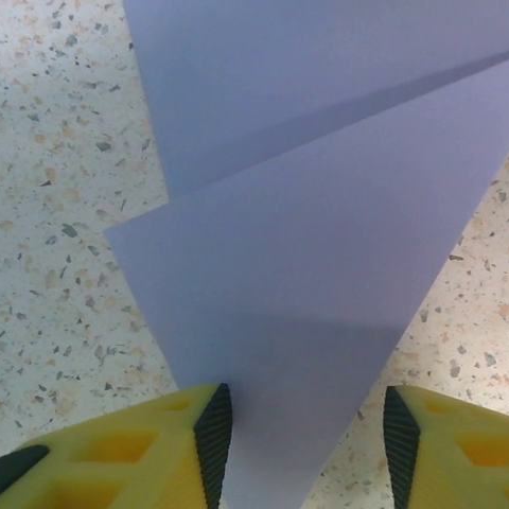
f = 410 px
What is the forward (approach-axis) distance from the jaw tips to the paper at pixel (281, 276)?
3.1 centimetres
